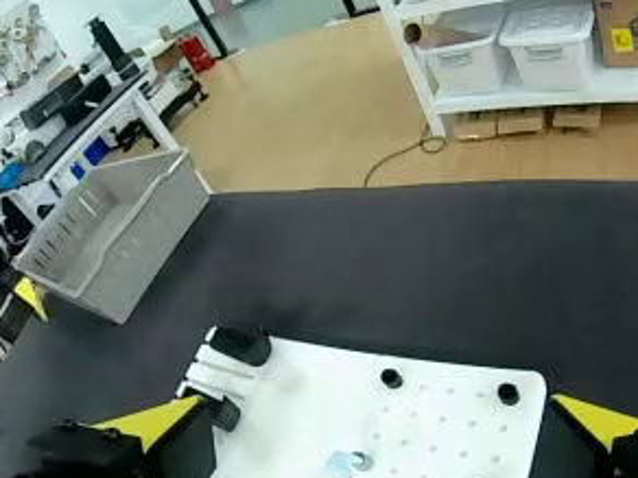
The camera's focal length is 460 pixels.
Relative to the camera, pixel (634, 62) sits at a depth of 1.25 m.
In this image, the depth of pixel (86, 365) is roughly 0.51 m.
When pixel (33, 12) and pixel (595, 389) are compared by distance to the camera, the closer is pixel (595, 389).
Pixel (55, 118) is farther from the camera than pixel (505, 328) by 1.69 m.
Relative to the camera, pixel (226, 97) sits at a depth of 3.49 m.
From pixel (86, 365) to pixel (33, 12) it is 4.58 m.
